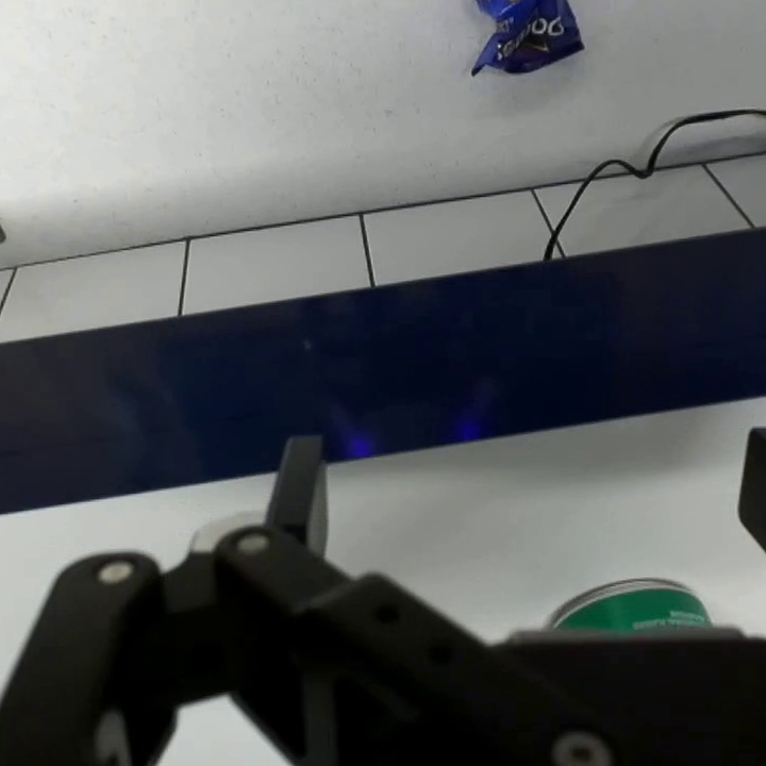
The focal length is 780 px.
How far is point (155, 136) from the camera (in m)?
0.811
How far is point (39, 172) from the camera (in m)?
0.822
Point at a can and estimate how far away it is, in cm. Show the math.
Location: (637, 611)
Endpoints: (555, 610), (702, 603)
Apparent size = √((702 − 555)² + (610 − 603)²) = 147 px
Actual size ≈ 4.9 cm
Depth = focal length × actual size ÷ apparent size = 780 × 4.9 ÷ 147 = 26.0 cm
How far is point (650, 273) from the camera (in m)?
0.248
